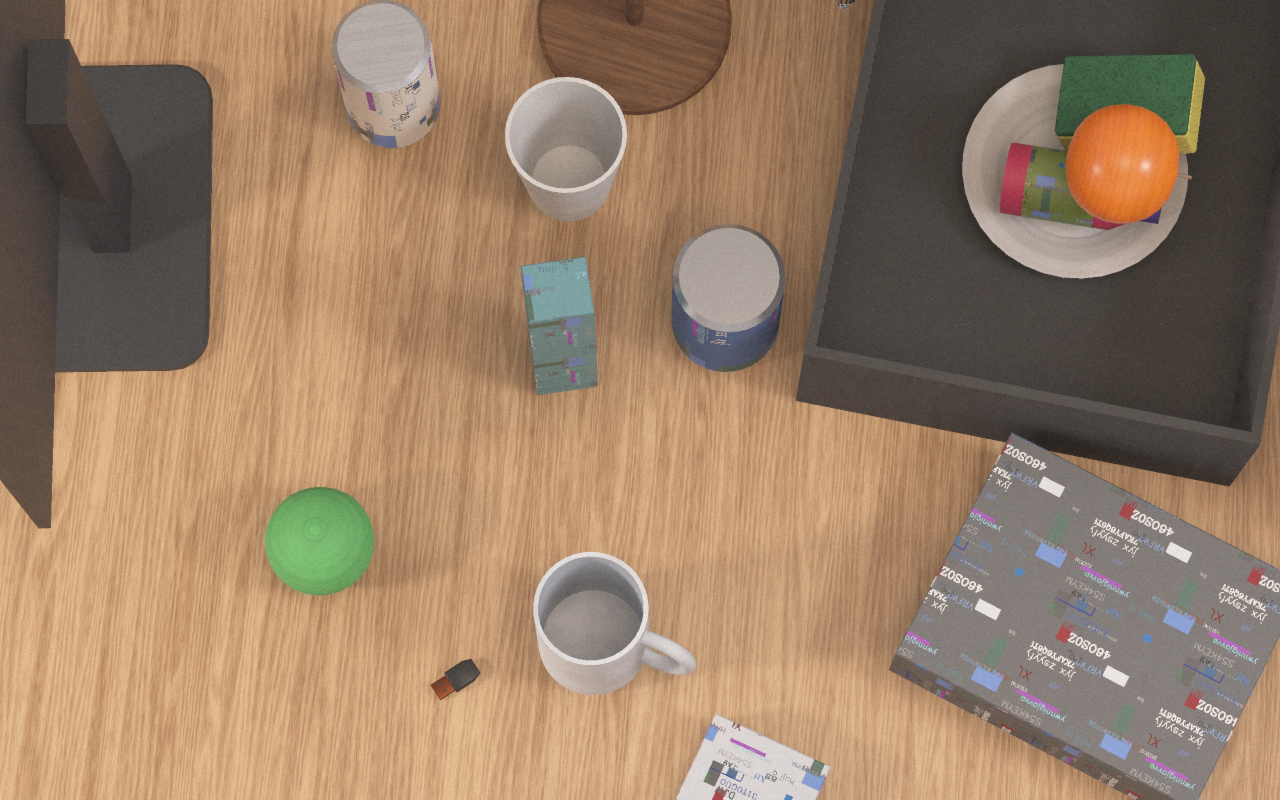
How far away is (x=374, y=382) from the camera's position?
2350mm

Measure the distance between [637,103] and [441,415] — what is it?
0.26 metres

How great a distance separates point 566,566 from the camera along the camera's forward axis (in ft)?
7.26

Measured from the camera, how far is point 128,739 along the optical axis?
7.509 ft

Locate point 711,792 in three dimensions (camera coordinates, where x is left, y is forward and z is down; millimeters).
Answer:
(-47, 2249, 257)

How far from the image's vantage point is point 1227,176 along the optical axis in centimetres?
238.4

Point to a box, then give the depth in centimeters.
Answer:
[560, 325], 218.8 centimeters

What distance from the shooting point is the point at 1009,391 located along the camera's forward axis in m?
2.23

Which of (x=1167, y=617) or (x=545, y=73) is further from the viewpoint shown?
(x=545, y=73)

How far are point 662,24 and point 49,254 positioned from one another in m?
0.48

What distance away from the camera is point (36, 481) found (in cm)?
212.9

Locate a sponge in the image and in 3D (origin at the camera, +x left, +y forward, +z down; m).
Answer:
(1135, 86), at (-0.336, 2.329, -0.213)

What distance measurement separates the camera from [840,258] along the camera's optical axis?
7.774ft

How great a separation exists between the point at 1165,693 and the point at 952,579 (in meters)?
0.16

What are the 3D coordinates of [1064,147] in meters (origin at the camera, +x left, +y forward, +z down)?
(-0.291, 2.357, -0.173)

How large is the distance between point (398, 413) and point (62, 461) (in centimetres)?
23.0

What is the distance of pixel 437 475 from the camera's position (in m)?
2.33

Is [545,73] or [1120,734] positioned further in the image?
[545,73]
